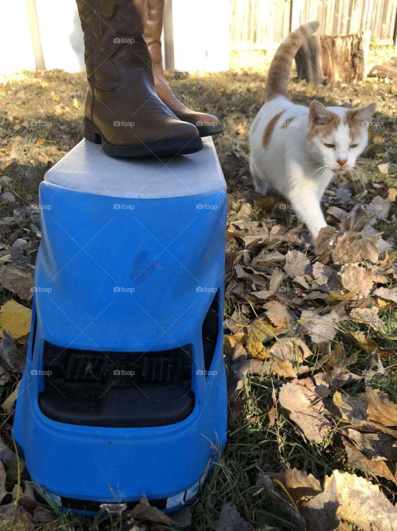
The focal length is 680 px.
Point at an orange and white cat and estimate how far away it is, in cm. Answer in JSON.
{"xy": [302, 140], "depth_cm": 119.5}
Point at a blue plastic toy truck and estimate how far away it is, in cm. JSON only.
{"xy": [127, 332], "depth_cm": 62.7}
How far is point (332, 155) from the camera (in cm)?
114.4
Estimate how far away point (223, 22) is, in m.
3.231
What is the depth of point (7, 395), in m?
0.756
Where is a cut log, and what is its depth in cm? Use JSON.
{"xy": [334, 58], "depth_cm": 284.0}
